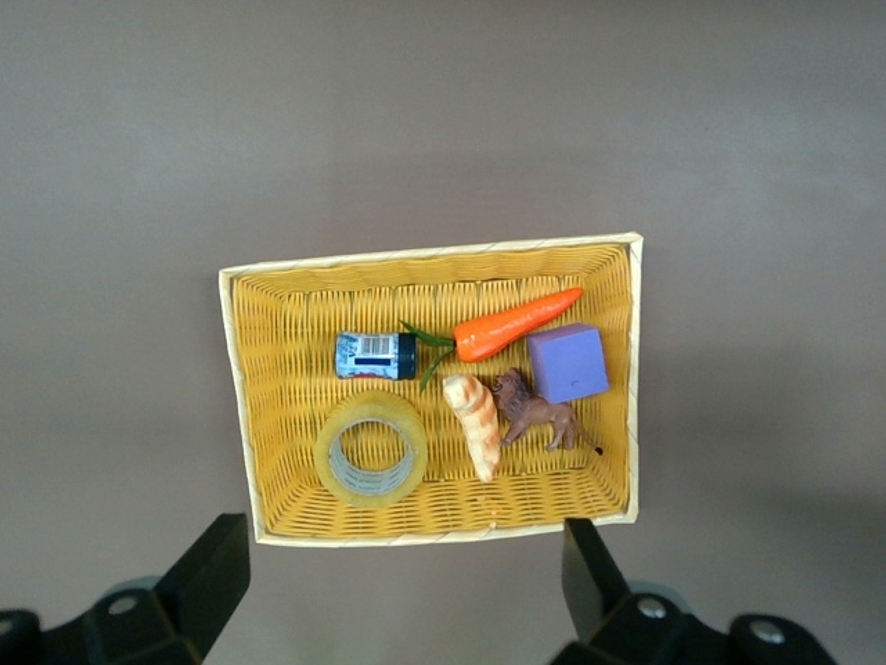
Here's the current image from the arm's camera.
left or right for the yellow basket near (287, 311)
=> left
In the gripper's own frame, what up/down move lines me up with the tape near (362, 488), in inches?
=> down: 5.6in
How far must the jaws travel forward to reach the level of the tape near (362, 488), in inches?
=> ~14.7in
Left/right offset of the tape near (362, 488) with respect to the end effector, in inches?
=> left: 2.8in
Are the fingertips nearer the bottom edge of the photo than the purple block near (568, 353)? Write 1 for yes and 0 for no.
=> 1
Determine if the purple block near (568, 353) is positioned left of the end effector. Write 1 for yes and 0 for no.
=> 0
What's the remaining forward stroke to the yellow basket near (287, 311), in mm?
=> ~387mm
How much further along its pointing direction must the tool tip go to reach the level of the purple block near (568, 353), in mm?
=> ~340mm
